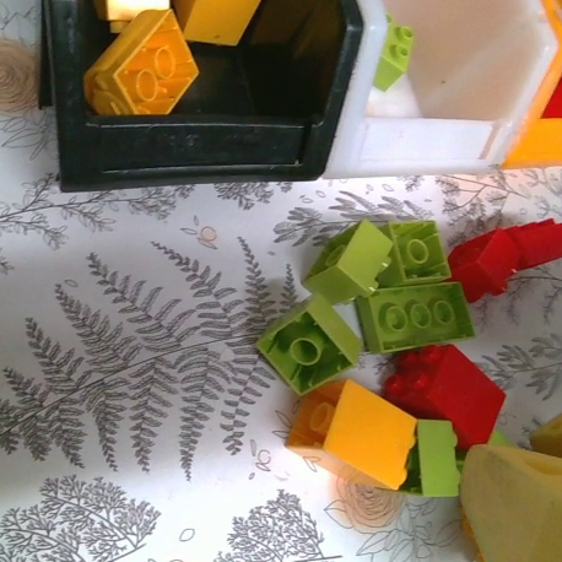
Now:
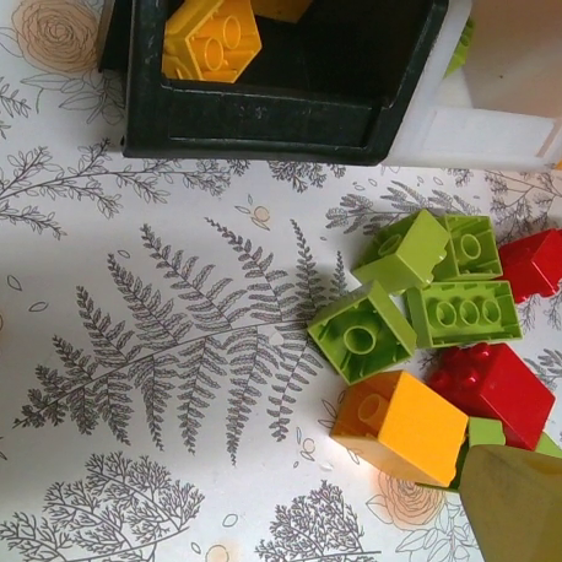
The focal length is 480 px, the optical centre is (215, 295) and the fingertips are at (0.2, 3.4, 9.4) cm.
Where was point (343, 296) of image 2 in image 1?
[294, 308]
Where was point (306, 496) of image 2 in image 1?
[263, 506]
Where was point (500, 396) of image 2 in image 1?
[448, 397]
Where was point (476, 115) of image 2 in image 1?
[411, 125]
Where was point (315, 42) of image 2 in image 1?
[255, 63]
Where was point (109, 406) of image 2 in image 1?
[62, 432]
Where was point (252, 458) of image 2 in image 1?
[206, 472]
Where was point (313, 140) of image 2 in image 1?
[248, 161]
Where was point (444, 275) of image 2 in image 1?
[392, 281]
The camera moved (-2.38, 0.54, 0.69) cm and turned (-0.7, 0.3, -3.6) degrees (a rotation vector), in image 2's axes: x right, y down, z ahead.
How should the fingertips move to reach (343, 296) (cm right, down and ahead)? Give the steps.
Match in image 1: (294, 308)
Lens distortion: small
With the camera's turn undone = (294, 308) rotated by (0.7, -0.3, 3.6) degrees = (291, 307)
Shift in x = 291 - 343 = -52 px
Pixels from centre = 291 - 215 = 76 px
Depth = (focal length × move right - pixels from centre × move ahead) / shift = (480 × (-2.38) - 76 × 0.69) / (-52) = (-1142.4 - 52.44) / (-52) = -1194.84 / (-52) = 23.0 cm
Right of the camera = (x - centre x) × depth / focal length = (343 - 215) × 23.0 / 480 = 6.1 cm
Down from the camera = (y - centre y) × depth / focal length = (296 - 295) × 23.0 / 480 = 0.0 cm
Offset = (right, down, depth) - fingertips = (6.1, 0.0, 23.0) - (0.2, 3.4, 9.4) = (5.9, -3.4, 13.6) cm
Between the fingers? no
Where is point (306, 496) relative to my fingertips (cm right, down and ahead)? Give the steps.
Match in image 1: (263, 506)
Lens distortion: small
With the camera's turn undone = (263, 506) rotated by (0.7, -0.3, 3.6) degrees = (247, 501)
Shift in x = 247 - 306 = -59 px
Pixels from centre = 247 - 215 = 32 px
Depth = (focal length × move right - pixels from centre × move ahead) / shift = (480 × (-2.38) - 32 × 0.69) / (-59) = (-1142.4 - 22.08) / (-59) = -1164.48 / (-59) = 19.7 cm
Right of the camera = (x - centre x) × depth / focal length = (306 - 215) × 19.7 / 480 = 3.7 cm
Down from the camera = (y - centre y) × depth / focal length = (496 - 295) × 19.7 / 480 = 8.2 cm
Offset = (right, down, depth) - fingertips = (3.7, 8.2, 19.7) - (0.2, 3.4, 9.4) = (3.5, 4.8, 10.3) cm
Between the fingers? no
